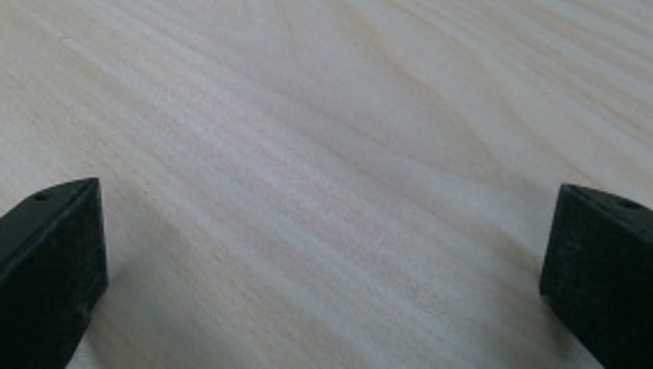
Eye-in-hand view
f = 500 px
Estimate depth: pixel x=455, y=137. Approximately 12.0 centimeters.
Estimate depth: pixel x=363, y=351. Approximately 9.7 centimeters.
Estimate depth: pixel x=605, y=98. Approximately 12.8 centimeters.
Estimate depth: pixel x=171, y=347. Approximately 9.3 centimeters.
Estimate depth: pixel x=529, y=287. Approximately 10.5 centimeters.
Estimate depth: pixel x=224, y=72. Approximately 12.2 centimeters.
